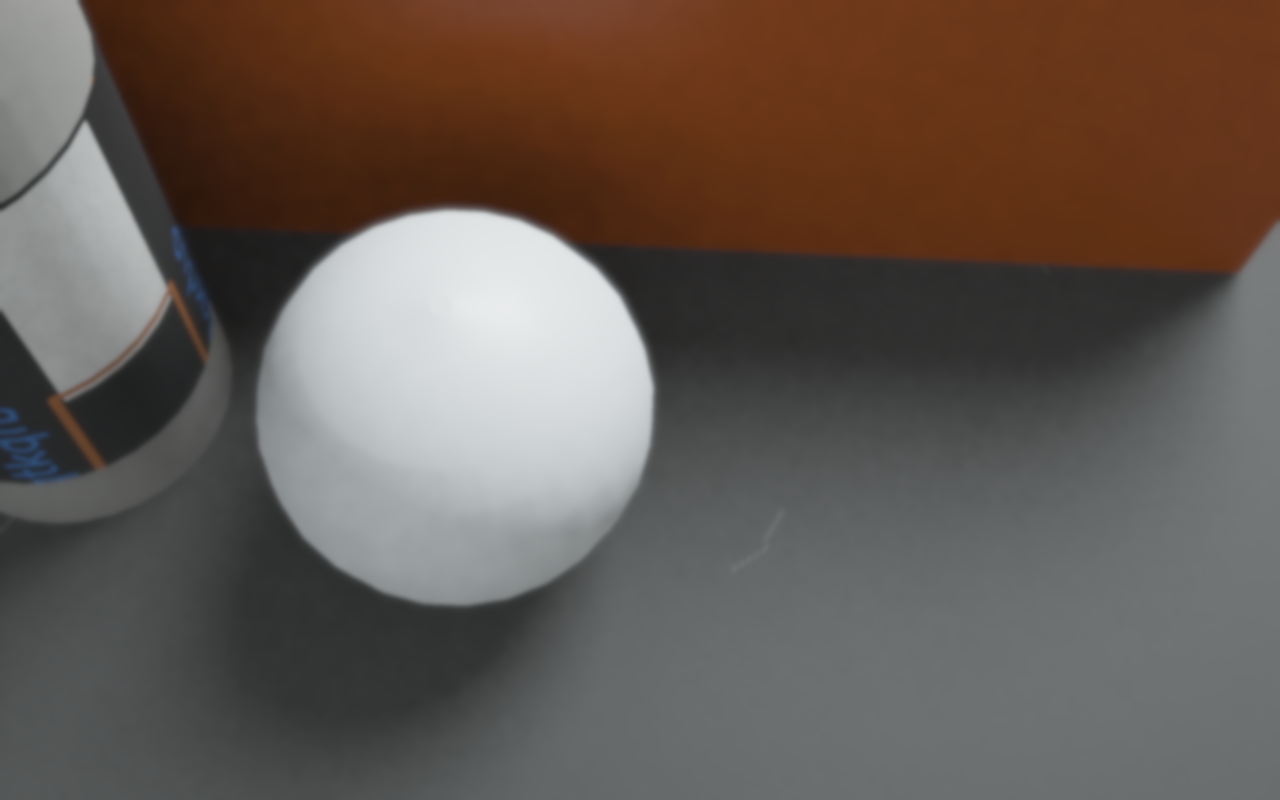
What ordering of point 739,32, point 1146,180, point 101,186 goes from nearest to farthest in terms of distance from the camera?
1. point 101,186
2. point 739,32
3. point 1146,180

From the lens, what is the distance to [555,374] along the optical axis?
18.2cm

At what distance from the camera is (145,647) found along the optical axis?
216mm

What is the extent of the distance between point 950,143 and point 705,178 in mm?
40

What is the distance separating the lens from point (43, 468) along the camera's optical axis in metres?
0.208

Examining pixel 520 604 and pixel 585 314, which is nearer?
pixel 585 314

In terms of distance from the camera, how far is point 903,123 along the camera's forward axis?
0.222 m

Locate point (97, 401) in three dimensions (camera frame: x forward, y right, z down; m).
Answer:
(0.200, -0.077, 0.000)

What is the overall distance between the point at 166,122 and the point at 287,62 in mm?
27

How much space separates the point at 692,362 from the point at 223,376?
7.9cm

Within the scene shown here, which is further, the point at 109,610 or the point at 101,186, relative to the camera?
the point at 109,610

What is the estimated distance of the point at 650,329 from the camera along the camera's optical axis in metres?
0.246

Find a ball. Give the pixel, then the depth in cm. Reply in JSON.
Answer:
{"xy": [454, 408], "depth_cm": 17.7}

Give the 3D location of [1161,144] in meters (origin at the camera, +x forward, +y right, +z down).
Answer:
(0.224, 0.083, -0.041)

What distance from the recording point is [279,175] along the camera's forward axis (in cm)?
23.8

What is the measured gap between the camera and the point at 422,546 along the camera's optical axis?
0.183 m

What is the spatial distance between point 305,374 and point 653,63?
0.071 m

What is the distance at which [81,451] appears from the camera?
0.680 feet
